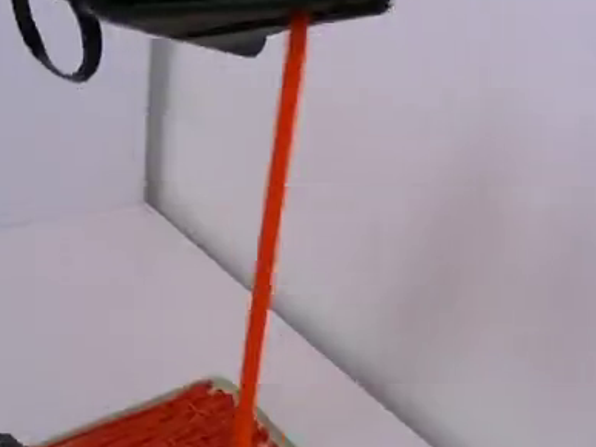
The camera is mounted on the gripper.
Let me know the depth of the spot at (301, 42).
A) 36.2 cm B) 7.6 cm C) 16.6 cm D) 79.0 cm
C)

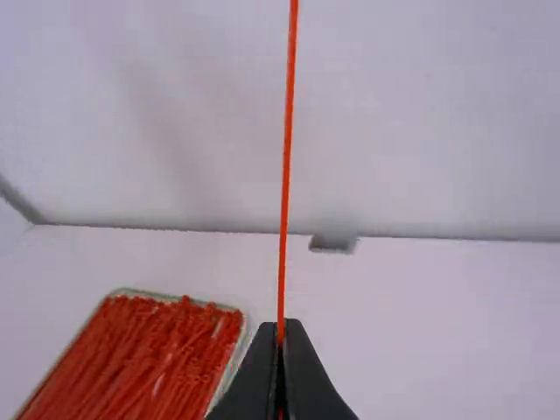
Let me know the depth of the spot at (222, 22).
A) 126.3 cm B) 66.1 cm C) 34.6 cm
C)

